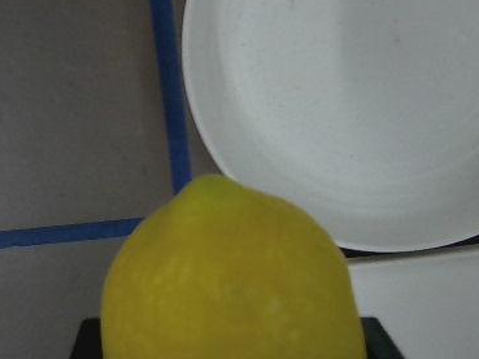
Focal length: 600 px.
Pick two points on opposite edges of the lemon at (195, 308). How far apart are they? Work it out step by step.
Actual size ≈ 5.7 cm
Endpoints: (101, 308), (356, 308)
Apparent size = 356 - 101 = 255 px
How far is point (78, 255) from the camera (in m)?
0.32
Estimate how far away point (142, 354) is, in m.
0.12
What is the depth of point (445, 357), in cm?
34.3
